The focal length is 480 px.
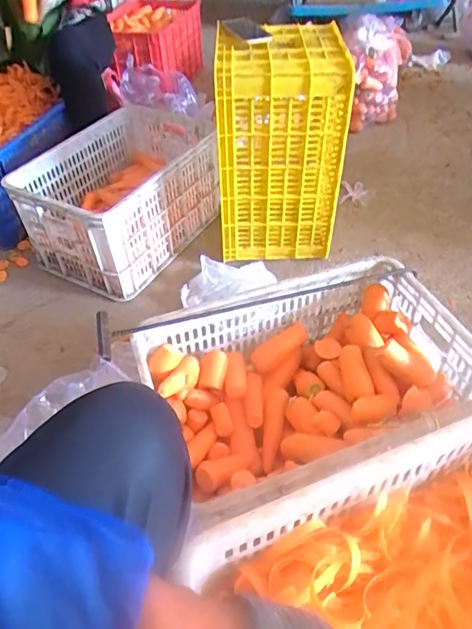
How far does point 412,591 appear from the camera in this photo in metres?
0.565

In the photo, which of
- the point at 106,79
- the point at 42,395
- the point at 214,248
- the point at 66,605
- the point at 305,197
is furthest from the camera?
the point at 106,79

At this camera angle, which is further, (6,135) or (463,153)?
(463,153)

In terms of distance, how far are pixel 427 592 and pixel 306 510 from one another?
0.174m

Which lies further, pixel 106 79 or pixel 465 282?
pixel 106 79

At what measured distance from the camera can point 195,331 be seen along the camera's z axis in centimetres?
88.0

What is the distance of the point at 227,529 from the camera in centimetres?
52.7

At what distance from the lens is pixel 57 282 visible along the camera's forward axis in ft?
4.384

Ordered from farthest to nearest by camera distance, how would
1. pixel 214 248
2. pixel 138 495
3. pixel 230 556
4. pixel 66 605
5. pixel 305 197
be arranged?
pixel 214 248, pixel 305 197, pixel 230 556, pixel 138 495, pixel 66 605

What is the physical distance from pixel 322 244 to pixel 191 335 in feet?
1.982

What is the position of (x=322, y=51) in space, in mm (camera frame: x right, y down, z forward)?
(191, -577, 1048)

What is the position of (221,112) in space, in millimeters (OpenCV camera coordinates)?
(-32, -437, 1028)

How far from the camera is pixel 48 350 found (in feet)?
3.804

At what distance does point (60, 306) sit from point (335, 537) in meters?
0.943

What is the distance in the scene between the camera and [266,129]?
1113 millimetres

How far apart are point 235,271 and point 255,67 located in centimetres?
48.3

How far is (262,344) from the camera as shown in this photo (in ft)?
3.145

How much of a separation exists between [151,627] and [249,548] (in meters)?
0.313

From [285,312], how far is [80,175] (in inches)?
34.47

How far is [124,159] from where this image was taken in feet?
5.234

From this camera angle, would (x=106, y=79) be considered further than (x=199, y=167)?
Yes

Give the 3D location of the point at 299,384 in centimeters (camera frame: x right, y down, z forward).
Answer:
(11.7, 13.0, 88.3)

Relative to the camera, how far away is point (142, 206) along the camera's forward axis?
1.197m
